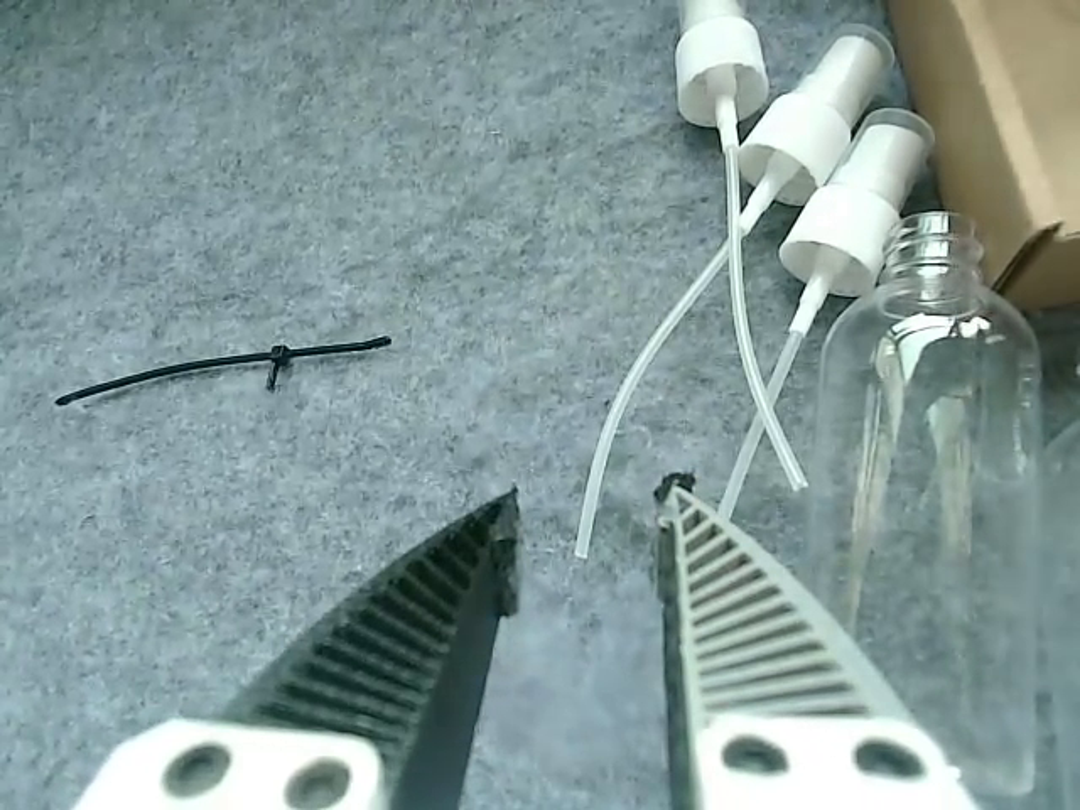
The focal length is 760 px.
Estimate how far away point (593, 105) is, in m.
0.223
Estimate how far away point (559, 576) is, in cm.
18.8
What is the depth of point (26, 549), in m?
0.230
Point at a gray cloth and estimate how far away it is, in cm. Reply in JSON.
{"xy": [475, 181], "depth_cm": 22.6}
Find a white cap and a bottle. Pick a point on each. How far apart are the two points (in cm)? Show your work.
White cap: at (718, 41), depth ≈ 19.5 cm
Bottle: at (928, 429), depth ≈ 17.7 cm
Gap across the image ≈ 10.8 cm
Depth gap = 19.5 − 17.7 = 1.8 cm
Straight-line distance = √(gap across the image² + depth gap²) = √(10.8² + 1.8²) = 10.9 cm
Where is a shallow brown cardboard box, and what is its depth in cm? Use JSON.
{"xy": [991, 66], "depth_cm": 15.2}
